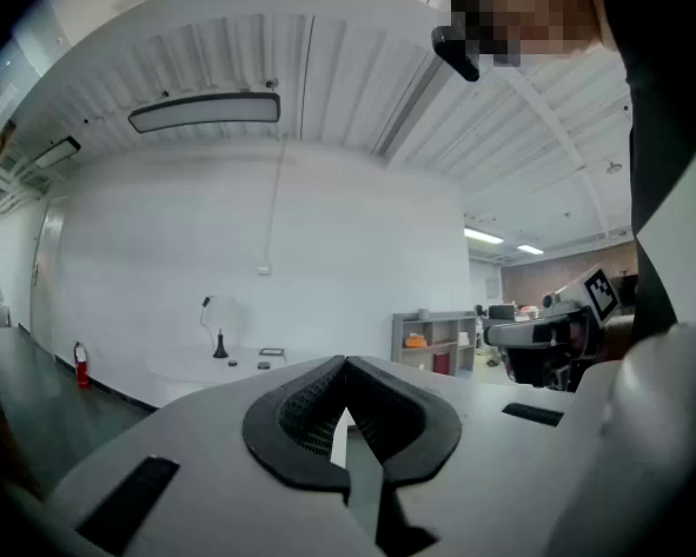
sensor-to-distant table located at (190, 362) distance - 0.8 m
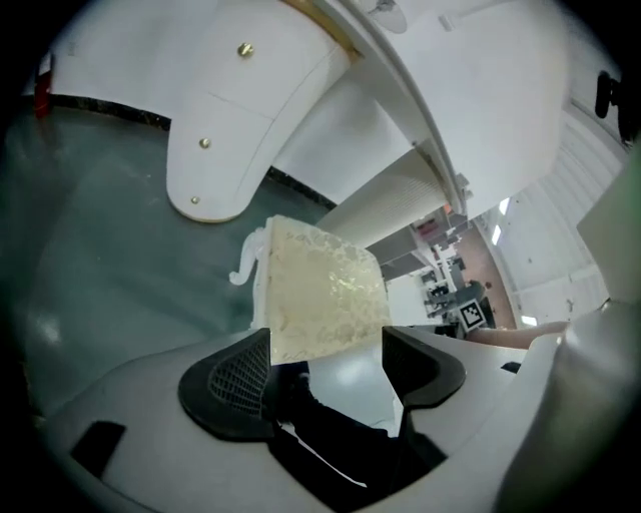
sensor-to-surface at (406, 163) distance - 0.5 m
